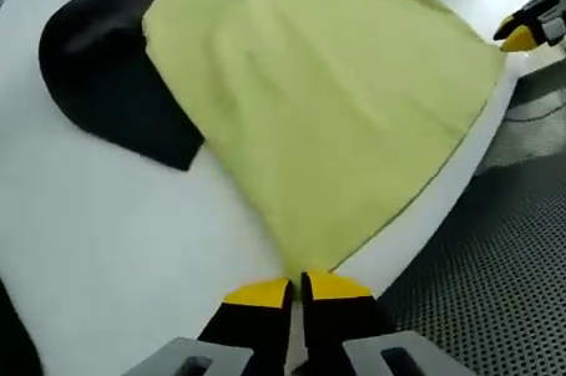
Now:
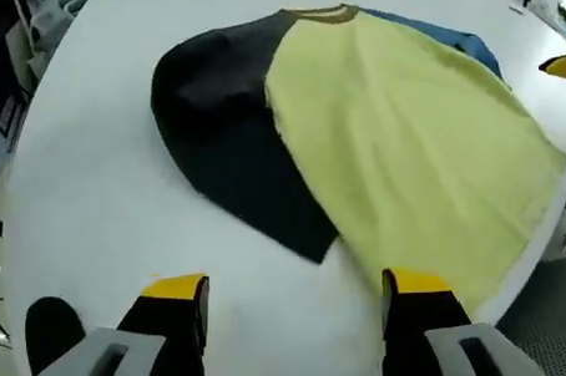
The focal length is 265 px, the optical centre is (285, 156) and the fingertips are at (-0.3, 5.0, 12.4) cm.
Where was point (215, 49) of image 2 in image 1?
out of view
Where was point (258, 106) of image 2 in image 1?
[137, 38]
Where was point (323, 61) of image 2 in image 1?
out of view
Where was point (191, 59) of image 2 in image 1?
[77, 11]
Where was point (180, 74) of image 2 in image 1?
[65, 28]
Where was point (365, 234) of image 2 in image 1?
[227, 132]
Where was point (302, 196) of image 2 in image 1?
[168, 109]
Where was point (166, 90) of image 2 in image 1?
[51, 47]
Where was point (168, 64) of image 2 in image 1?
[55, 22]
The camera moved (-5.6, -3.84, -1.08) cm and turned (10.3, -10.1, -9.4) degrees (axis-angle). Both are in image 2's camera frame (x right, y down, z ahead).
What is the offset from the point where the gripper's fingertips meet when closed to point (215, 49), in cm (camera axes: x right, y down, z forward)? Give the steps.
In image 1: out of view, so can't triangulate
Depth: about 26.7 cm
Right of the camera: about -7.7 cm
Down from the camera: about -11.8 cm
Offset = (right, down, depth) - fingertips = (-7.7, -11.8, 26.7) - (-0.3, 5.0, 12.4) = (-7.4, -16.8, 14.3) cm
Between the fingers? no
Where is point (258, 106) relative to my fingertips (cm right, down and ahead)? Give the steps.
In image 1: (137, 38)
Lens distortion: too large to triangulate
Depth: about 23.2 cm
Right of the camera = (x - centre x) * depth / focal length = (258 - 285) * 23.2 / 265 = -2.4 cm
Down from the camera = (y - centre y) * depth / focal length = (106 - 156) * 23.2 / 265 = -4.4 cm
Offset = (right, down, depth) - fingertips = (-2.4, -4.4, 23.2) - (-0.3, 5.0, 12.4) = (-2.1, -9.4, 10.8) cm
Between the fingers? no
